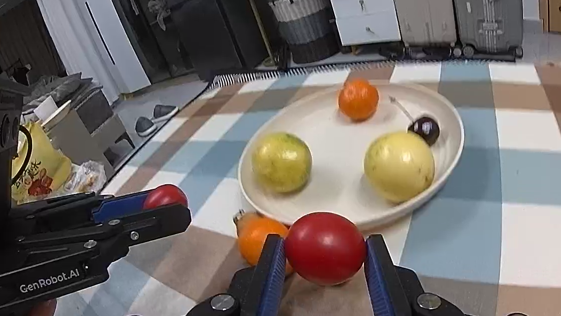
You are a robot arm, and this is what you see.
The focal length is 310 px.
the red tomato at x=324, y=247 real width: 3.1 cm
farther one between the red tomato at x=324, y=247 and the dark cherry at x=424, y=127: the dark cherry
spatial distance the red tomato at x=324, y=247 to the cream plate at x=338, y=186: 14.3 cm
